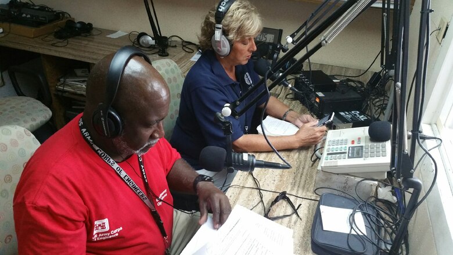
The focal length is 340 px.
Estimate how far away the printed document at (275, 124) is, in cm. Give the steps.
Edges: (259, 125), (295, 134)
Physical size across the view ≈ 17.9 cm
Size in pixels = √((295 - 259)² + (134 - 125)²) = 37 px
Depth = focal length × physical size / size in pixels = 340 × 17.9 / 37 = 164.5 cm
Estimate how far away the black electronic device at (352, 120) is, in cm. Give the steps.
Edges: (332, 122), (372, 119)
Physical size across the view ≈ 18.2 cm
Size in pixels = √((372 - 332)² + (122 - 119)²) = 40 px
Depth = focal length × physical size / size in pixels = 340 × 18.2 / 40 = 154.7 cm
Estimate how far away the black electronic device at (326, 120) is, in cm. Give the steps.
Edges: (317, 125), (334, 114)
Physical size across the view ≈ 9.8 cm
Size in pixels = √((334 - 317)² + (125 - 114)²) = 20 px
Depth = focal length × physical size / size in pixels = 340 × 9.8 / 20 = 166.6 cm
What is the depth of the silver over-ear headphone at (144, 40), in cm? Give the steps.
Edges: (136, 40), (155, 40)
Physical size across the view ≈ 13.3 cm
Size in pixels = 155 - 136 = 19 px
Depth = focal length × physical size / size in pixels = 340 × 13.3 / 19 = 238.0 cm
